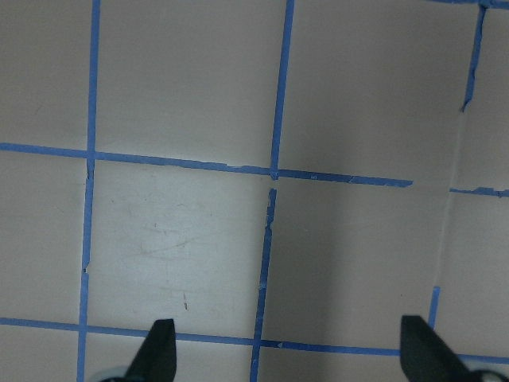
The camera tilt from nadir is 8°.
